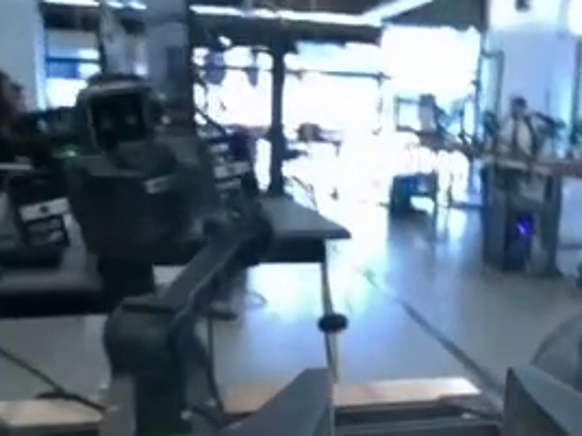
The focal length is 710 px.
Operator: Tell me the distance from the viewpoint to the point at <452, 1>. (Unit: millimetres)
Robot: 5237 mm
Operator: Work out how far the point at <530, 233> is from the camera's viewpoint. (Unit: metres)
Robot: 5.103 m
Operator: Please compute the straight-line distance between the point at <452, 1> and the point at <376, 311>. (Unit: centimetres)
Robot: 245.2 cm
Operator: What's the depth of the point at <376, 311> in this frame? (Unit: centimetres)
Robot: 430.4 cm
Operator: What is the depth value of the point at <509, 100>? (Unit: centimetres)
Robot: 524.9 cm
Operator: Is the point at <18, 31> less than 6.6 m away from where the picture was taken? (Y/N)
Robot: Y
